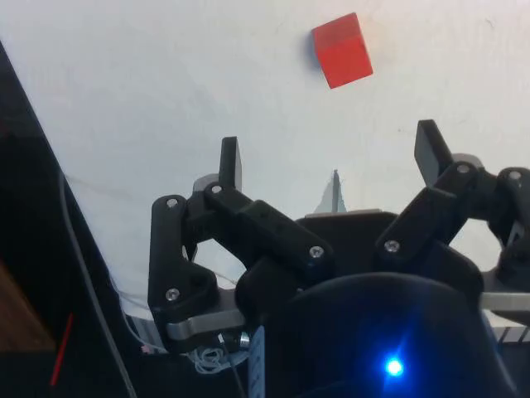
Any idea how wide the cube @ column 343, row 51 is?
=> 4.9 cm
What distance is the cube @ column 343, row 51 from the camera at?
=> 51.4 cm
